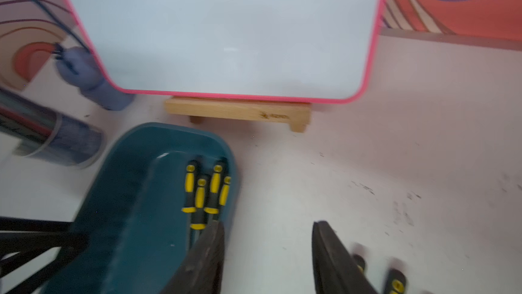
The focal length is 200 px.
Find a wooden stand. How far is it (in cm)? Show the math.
Location: (292, 113)
Opposite edges: (165, 110), (310, 118)
Size in pixels = √((310 − 165)² + (118 − 110)²) = 145 px
Real size ≈ 18.4 cm
Distance from the camera = focal length × real size ÷ size in pixels = 200 × 18.4 ÷ 145 = 25.4 cm
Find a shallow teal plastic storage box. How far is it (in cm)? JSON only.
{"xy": [134, 220], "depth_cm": 26.3}
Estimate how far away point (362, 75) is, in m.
0.217
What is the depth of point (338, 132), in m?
0.277
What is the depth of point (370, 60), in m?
0.210
